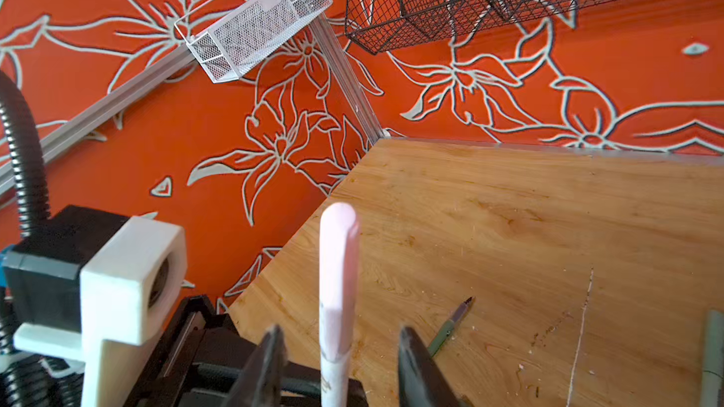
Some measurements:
The photo places the cap at a depth of 0.10 m.
Seen from the camera, the dark green pen lies at a depth of 0.42 m.
The actual distance between the cap at (338, 268) and the dark green pen at (448, 328) is close to 0.39 m.
